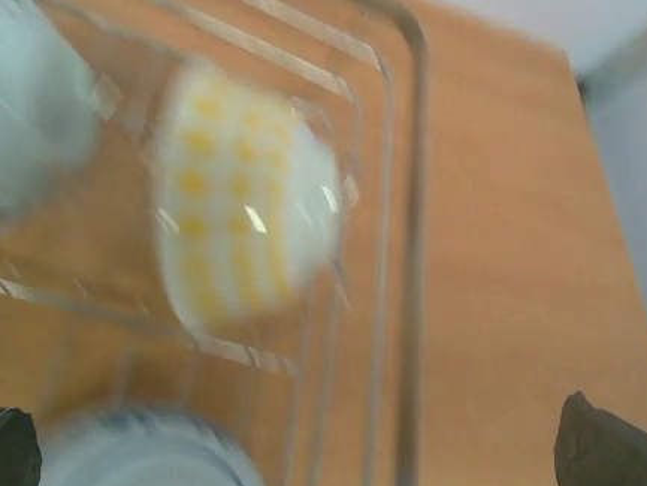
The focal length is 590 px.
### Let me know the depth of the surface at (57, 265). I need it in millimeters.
293 mm

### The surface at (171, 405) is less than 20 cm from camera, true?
no

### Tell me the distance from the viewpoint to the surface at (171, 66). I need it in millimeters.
378 mm

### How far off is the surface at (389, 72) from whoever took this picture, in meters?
0.483 m

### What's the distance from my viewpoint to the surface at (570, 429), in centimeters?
9.2 cm

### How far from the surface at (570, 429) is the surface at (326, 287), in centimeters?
27.9 cm

